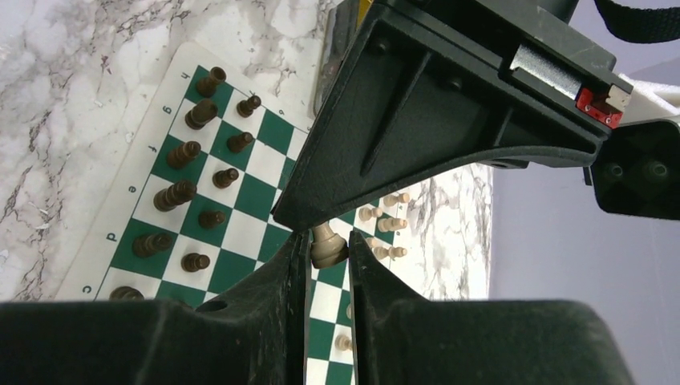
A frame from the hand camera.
[request] Need to know the nearer one: point (622, 310) or point (572, 125).
[reply] Point (572, 125) is nearer the lens.
[request] Need to know the nearer one: point (642, 101) or point (413, 32).
[reply] Point (413, 32) is nearer the lens.
[request] Where along the depth axis is point (316, 175), counting from the camera?
[reply] Roughly 12.7cm.
